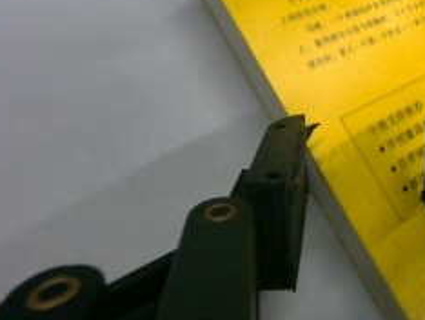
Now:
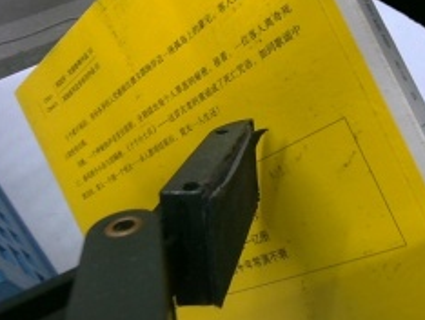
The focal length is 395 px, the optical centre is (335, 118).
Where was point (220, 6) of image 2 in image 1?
moved
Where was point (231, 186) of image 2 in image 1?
on the gripper
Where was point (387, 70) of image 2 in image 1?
moved
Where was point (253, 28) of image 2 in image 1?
moved
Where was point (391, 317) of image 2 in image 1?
out of view
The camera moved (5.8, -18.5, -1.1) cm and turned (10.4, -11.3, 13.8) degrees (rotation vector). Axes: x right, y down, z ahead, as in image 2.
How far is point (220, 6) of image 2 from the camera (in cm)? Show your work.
Same point in image 1: it moved, so can't triangulate
Depth by eye ≈ 9.2 cm
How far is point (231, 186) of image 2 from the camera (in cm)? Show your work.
Same point in image 1: it moves with the camera, so can't triangulate
Depth by eye ≈ 8.5 cm
